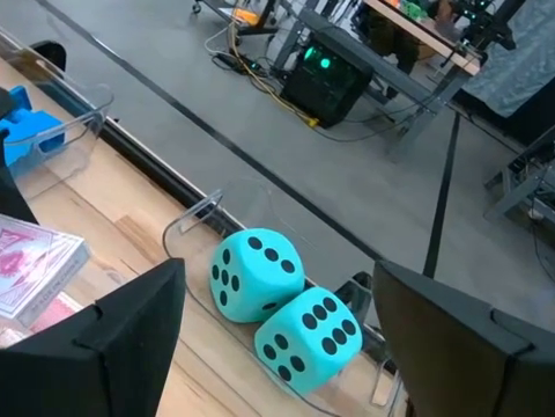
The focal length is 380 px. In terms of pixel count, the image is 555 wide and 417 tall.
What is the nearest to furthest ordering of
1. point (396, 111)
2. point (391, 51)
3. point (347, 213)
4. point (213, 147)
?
point (213, 147), point (347, 213), point (391, 51), point (396, 111)

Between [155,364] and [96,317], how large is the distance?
2.1 centimetres

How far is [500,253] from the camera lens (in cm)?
289.5

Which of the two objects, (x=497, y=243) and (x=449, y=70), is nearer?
(x=449, y=70)

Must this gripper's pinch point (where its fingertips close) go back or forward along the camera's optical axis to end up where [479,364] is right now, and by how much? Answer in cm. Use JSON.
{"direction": "back", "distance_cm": 4.2}

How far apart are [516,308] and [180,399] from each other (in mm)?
2684

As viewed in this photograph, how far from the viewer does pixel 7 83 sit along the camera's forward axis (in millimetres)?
496

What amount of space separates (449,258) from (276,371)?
2386 mm

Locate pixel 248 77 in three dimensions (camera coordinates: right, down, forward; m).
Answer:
(-0.235, -1.021, 2.923)

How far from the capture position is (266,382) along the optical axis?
1.305 feet

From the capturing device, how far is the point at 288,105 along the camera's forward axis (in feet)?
9.501

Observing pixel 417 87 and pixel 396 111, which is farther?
pixel 396 111

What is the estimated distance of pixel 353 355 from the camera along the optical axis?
1.235 feet

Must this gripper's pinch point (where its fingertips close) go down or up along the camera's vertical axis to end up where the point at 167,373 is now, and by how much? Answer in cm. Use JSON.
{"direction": "down", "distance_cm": 2.1}

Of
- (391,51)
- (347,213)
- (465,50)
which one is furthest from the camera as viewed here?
(391,51)

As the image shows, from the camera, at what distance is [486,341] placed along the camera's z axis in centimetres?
6.6

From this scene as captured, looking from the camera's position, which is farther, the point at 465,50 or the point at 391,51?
the point at 391,51

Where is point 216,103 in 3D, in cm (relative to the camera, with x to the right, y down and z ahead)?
(-40.3, -68.8, 245.3)

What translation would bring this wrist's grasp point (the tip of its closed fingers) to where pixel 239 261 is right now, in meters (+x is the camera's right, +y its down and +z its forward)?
(-0.040, 0.036, 0.279)

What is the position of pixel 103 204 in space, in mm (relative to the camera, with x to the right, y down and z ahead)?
(-215, -5, 447)

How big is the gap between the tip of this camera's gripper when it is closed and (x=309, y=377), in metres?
0.294

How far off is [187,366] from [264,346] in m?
0.081

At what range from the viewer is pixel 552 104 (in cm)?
492.8

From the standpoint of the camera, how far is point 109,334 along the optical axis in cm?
6.1

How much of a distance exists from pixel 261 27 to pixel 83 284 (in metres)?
3.405

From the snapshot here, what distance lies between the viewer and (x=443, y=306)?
7.8 centimetres

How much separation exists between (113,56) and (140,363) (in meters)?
2.601
